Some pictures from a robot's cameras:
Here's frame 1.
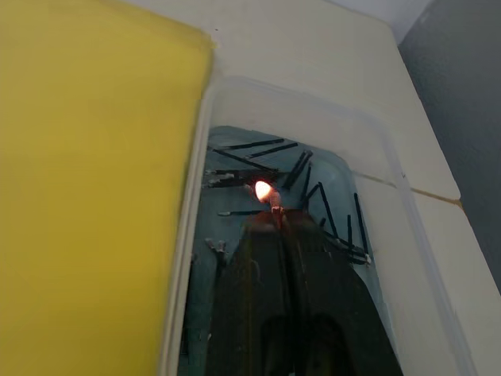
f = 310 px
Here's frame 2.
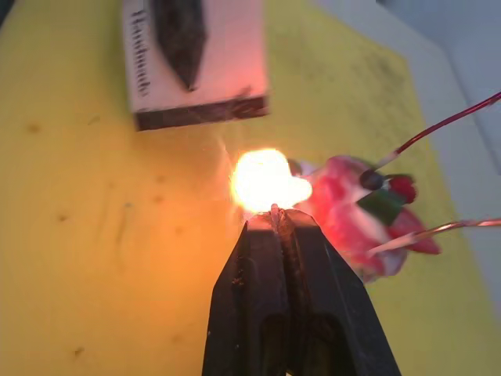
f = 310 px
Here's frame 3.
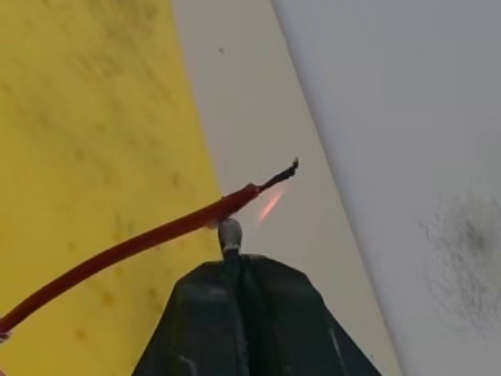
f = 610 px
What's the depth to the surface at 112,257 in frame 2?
16.7 centimeters

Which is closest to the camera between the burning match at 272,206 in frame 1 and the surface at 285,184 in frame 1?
the burning match at 272,206 in frame 1

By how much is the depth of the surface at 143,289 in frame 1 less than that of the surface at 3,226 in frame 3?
7.9 centimeters

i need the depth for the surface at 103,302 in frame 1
15.7 centimeters

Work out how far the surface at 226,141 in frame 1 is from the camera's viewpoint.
25.1 centimeters

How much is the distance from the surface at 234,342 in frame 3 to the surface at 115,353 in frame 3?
21.4 centimeters

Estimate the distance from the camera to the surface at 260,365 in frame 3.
7.2 centimeters

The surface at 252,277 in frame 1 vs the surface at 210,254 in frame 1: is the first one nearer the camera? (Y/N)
Y

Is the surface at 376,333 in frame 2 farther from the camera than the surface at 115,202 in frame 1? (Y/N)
N

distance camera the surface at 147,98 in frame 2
18.0 centimeters

